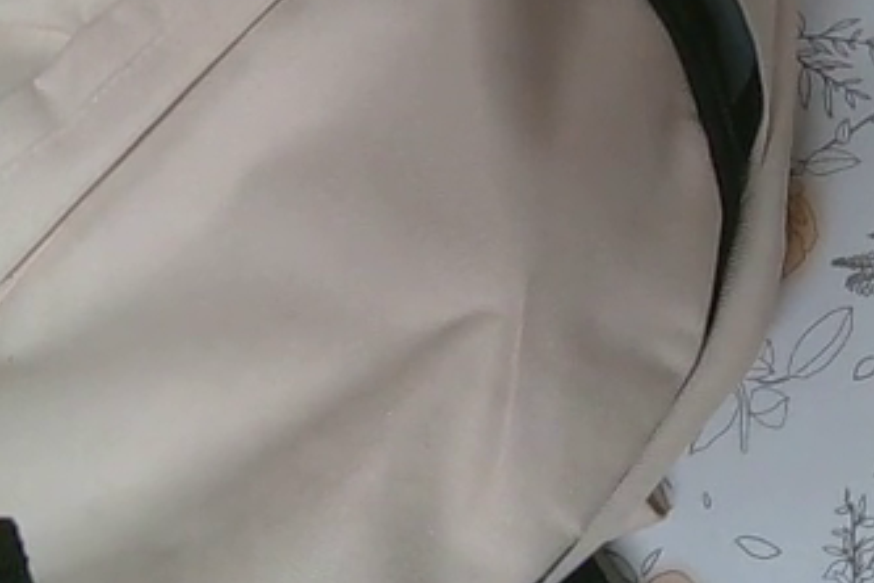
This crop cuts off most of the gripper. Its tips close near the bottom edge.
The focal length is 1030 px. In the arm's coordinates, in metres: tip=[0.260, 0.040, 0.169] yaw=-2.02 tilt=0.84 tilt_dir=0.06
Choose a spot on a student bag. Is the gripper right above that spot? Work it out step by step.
Student bag: pixel (292, 195)
Spot straight below the gripper: (829, 492)
Offset right in the picture: about -0.119 m
Offset up in the picture: about 0.075 m
Picture right, in the arm's axes = (cos(yaw), sin(yaw)) = (cos(-2.02), sin(-2.02)) = (-0.434, -0.901)
Picture up, in the arm's axes = (-sin(yaw), cos(yaw)) = (0.901, -0.434)
Move = offset right * picture right + offset up * picture up = -0.119 * (-0.434, -0.901) + 0.075 * (0.901, -0.434) = (0.119, 0.075) m
Goal = tip + move = (0.260, 0.040) + (0.119, 0.075) = (0.379, 0.115) m
Length of the move = sqrt(0.119^2 + 0.075^2) = 0.141 m
Lined up (within 0.02 m)? 0.141 >= 0.02, so no
